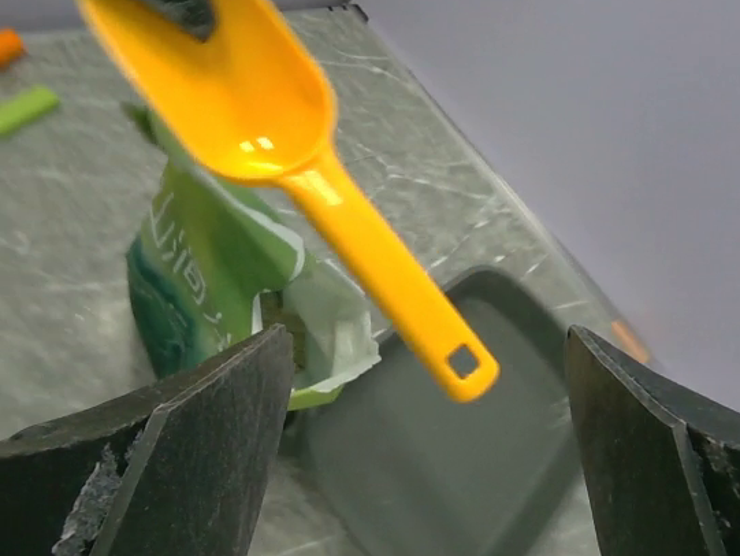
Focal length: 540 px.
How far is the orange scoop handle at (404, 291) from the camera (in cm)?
20.4
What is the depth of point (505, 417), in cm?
64.4
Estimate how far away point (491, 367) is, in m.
0.21
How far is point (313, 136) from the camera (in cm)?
20.6
